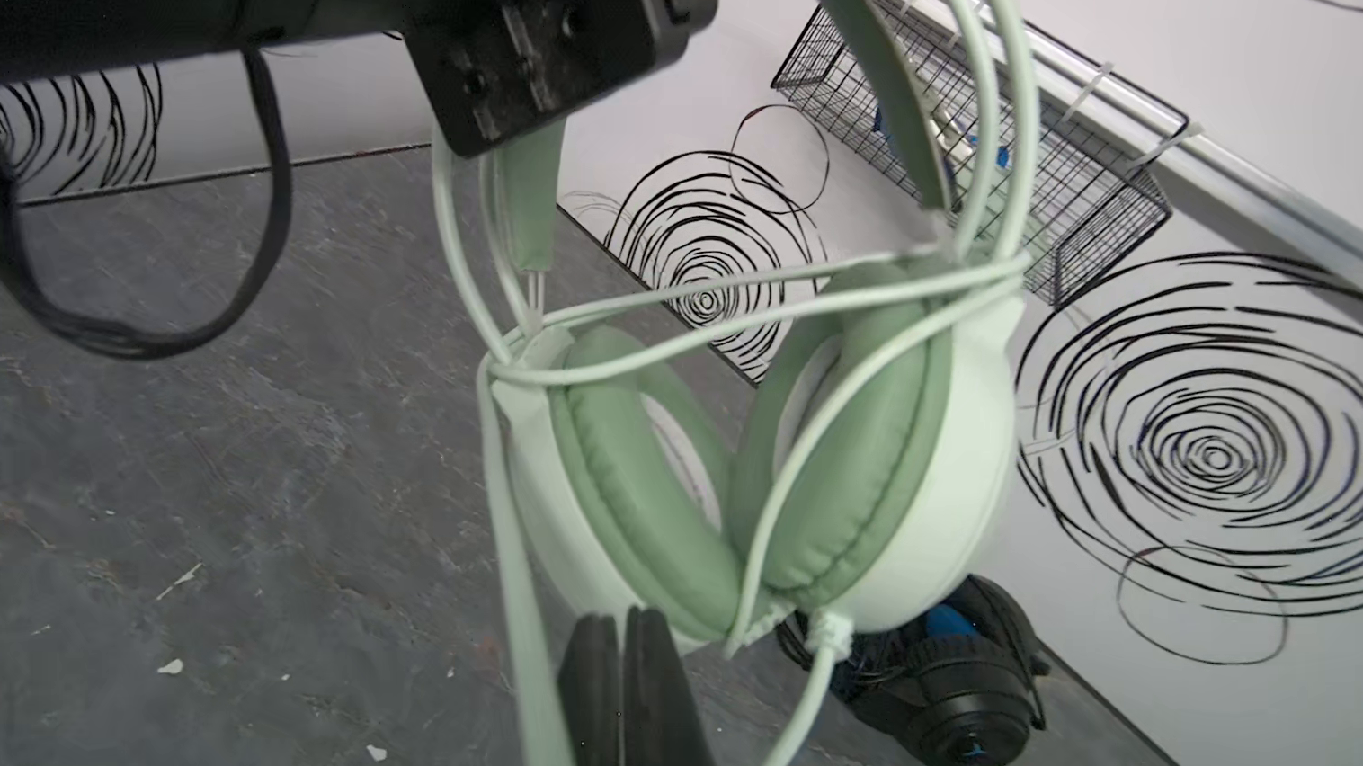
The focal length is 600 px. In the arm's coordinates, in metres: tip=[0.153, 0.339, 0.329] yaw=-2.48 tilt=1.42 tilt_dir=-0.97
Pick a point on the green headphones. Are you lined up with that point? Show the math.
Green headphones: at (835, 518)
Going straight down, the gripper lands: below the picture
Offset right in the picture ≈ 0.075 m
Offset up in the picture ≈ 0.052 m
Picture right, in the arm's axes = (cos(yaw), sin(yaw)) = (cos(-2.48), sin(-2.48)) = (-0.789, -0.614)
Picture up, in the arm's axes = (-sin(yaw), cos(yaw)) = (0.614, -0.789)
Move = offset right × picture right + offset up × picture up = 0.075 × (-0.789, -0.614) + 0.052 × (0.614, -0.789) = (-0.027, -0.087) m
Target = tip + move = (0.153, 0.339) + (-0.027, -0.087) = (0.126, 0.252) m
Length of the move = √((-0.027)² + (-0.087)²) = 0.091 m
Lined up (within 0.02 m)? 0.091 ≥ 0.02, so no
